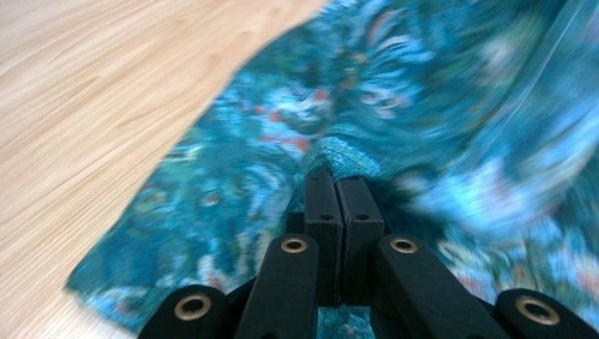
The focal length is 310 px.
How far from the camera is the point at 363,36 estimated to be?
0.760 feet

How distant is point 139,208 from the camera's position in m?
0.176

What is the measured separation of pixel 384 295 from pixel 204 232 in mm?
122

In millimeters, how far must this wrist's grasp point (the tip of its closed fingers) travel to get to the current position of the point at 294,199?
62

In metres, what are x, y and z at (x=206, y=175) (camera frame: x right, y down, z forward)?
(-0.056, 0.004, 0.184)

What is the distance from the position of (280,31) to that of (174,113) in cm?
12.4

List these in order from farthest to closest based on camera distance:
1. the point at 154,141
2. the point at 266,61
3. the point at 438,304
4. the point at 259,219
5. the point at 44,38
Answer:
the point at 44,38
the point at 266,61
the point at 154,141
the point at 259,219
the point at 438,304

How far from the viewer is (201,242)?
165mm

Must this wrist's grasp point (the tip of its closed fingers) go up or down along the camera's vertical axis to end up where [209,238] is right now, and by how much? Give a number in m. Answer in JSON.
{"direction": "down", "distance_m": 0.030}

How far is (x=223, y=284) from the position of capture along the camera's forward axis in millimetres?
146

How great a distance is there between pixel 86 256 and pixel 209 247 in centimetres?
6.5

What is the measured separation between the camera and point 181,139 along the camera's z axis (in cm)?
20.5

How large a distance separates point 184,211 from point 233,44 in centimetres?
16.1

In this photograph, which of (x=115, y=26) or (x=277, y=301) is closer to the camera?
(x=277, y=301)

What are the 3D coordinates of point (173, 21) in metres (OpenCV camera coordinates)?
(-0.119, -0.139, 0.286)

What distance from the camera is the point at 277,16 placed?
290mm

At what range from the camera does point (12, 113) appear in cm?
21.8

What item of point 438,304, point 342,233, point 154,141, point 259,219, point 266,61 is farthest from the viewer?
point 266,61

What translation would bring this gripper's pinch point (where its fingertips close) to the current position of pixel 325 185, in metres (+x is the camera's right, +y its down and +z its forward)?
(-0.001, -0.002, -0.014)

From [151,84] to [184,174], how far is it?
9.8 centimetres

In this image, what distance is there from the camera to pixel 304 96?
0.213 meters

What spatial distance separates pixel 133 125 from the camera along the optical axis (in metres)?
0.213

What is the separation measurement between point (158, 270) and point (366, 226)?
121mm

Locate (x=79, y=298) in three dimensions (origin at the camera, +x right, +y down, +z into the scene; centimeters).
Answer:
(-10.6, 6.2, 14.7)

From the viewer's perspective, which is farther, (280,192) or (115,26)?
(115,26)

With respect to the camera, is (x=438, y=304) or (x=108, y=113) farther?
(x=108, y=113)

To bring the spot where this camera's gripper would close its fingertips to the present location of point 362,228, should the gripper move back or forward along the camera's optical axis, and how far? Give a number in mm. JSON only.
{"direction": "back", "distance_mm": 37}
